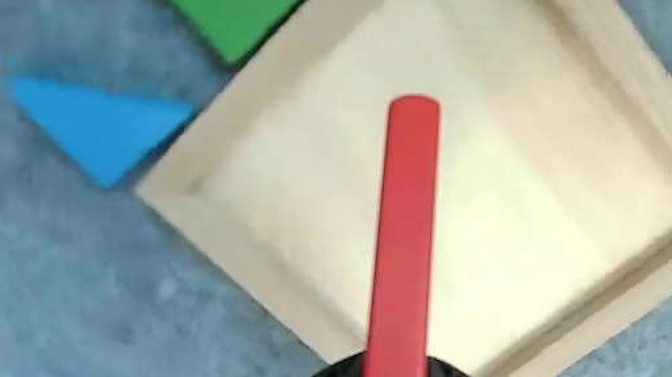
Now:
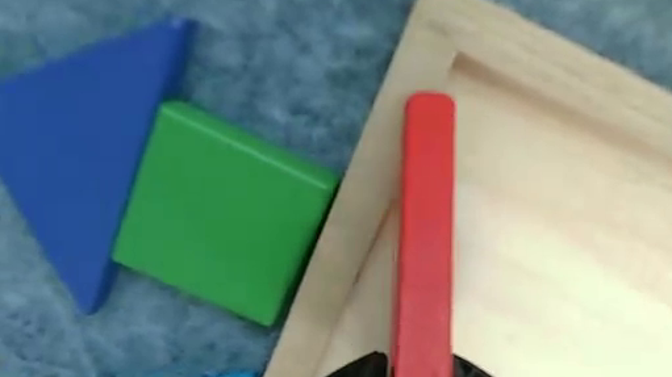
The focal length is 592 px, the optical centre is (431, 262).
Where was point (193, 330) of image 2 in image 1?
[160, 49]
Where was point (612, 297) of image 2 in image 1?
[512, 164]
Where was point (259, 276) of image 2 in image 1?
[243, 15]
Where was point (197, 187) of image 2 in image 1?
out of view
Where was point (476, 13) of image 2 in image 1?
out of view
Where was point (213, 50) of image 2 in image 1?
out of view
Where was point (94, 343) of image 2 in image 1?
[64, 23]
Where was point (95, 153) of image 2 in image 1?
out of view
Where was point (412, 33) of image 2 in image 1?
out of view
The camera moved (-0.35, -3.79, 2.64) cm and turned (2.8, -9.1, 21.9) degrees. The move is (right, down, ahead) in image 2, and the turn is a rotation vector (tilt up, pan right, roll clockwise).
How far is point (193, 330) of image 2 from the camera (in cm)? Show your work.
Same point in image 1: (160, 49)
Lens distortion: small
Without the rotation = (160, 49) rotated by (-2.8, 9.1, -21.9) degrees = (219, 183)
Disparity in y = 183 - 330 = -147 px
Pixels from centre = 183 - 262 = -79 px
Depth = (focal length * move down - pixels from centre * move ahead) / disparity = (592 * (-3.79) - (-79) * 2.64) / (-147) = (-2243.68 - (-208.56)) / (-147) = -2035.12 / (-147) = 13.8 cm
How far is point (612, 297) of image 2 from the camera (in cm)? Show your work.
Same point in image 1: (512, 164)
Lens distortion: small
Without the rotation = (512, 164) rotated by (-2.8, 9.1, -21.9) degrees = (569, 149)
Disparity in y = 149 - 297 = -148 px
Pixels from centre = 149 - 262 = -113 px
Depth = (focal length * move down - pixels from centre * move ahead) / disparity = (592 * (-3.79) - (-113) * 2.64) / (-148) = (-2243.68 - (-298.32)) / (-148) = -1945.36 / (-148) = 13.1 cm
